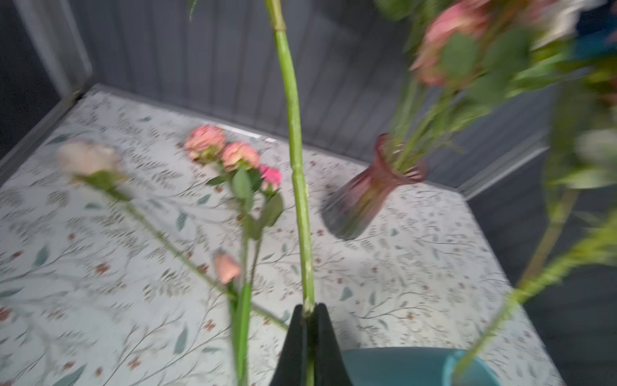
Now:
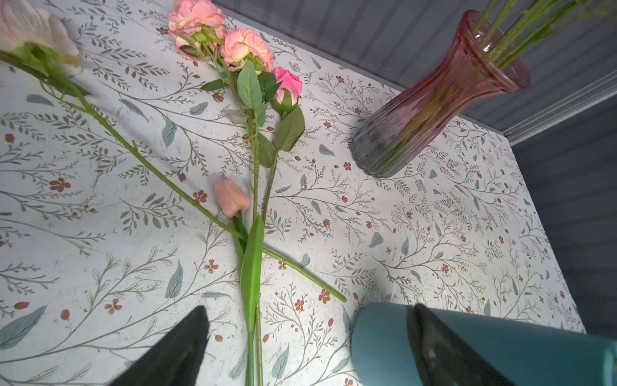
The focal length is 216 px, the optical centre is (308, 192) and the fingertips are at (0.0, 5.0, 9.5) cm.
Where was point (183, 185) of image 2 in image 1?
[191, 260]
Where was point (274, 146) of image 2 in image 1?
[260, 224]
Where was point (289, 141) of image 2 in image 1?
[272, 218]
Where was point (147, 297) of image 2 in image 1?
[159, 354]
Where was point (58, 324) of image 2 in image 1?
[93, 379]
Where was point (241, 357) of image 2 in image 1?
out of view
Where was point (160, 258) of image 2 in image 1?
[170, 321]
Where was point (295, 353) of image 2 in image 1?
out of view
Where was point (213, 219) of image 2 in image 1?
[212, 286]
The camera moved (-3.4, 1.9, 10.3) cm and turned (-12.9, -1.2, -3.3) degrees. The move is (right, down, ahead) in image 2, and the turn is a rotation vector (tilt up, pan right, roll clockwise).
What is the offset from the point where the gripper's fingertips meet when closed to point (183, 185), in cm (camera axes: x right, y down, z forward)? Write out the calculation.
Same point in image 1: (191, 260)
Lens distortion: small, but non-square pixels can throw off triangulation
Depth by eye ≈ 26.4 cm
Right of the camera = (x - centre x) · depth / focal length = (183 - 308) · 26.4 / 216 = -15.3 cm
Down from the camera = (y - centre y) · depth / focal length = (185 - 192) · 26.4 / 216 = -0.9 cm
Offset = (right, down, depth) - fingertips = (-15.3, -0.9, 26.4) - (0.0, 5.0, 9.5) = (-15.3, -5.9, 16.9) cm
Between the fingers? no
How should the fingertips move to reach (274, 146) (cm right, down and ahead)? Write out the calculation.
Same point in image 1: (260, 224)
Lens distortion: small, but non-square pixels can throw off triangulation
Depth by eye ≈ 31.7 cm
Right of the camera ≈ -5.0 cm
Down from the camera ≈ -6.3 cm
Offset = (right, down, depth) - fingertips = (-5.0, -6.3, 31.7) - (0.0, 5.0, 9.5) = (-5.0, -11.3, 22.2) cm
Between the fingers? no
